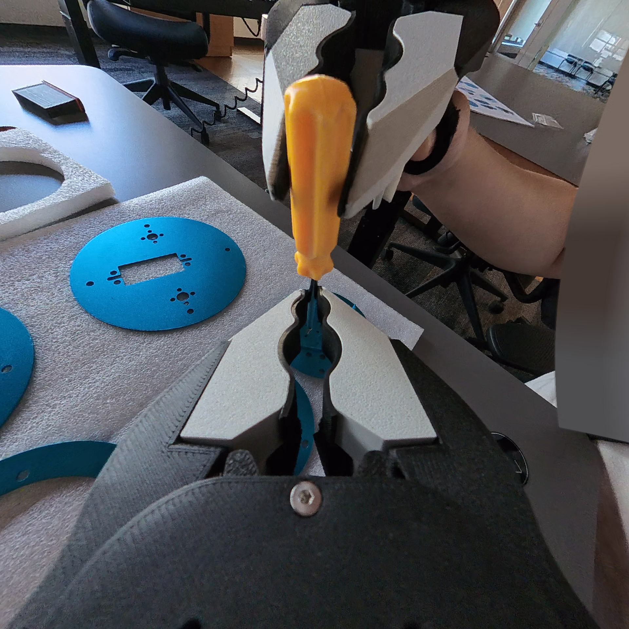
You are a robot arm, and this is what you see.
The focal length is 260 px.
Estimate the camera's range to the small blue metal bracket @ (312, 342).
7.6 inches

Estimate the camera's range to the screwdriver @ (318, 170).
2.8 inches

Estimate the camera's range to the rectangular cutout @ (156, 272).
8.0 inches

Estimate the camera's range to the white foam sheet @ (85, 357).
6.2 inches

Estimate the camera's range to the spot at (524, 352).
15.3 inches

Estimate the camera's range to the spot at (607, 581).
7.0 inches

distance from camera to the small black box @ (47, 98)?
11.7 inches

